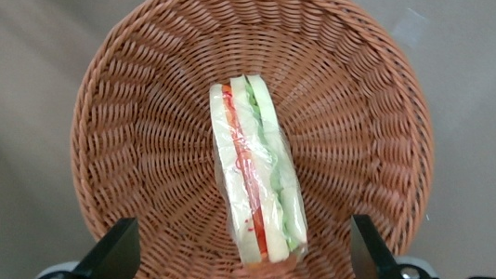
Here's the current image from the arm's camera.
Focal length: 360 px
Q: Keeping the basket located at [156, 64] where it is, which way must the sandwich be moved to reach it, right or left?
A: left
Q: Against the basket located at [156, 64], is the sandwich down or up in the picture?
A: down
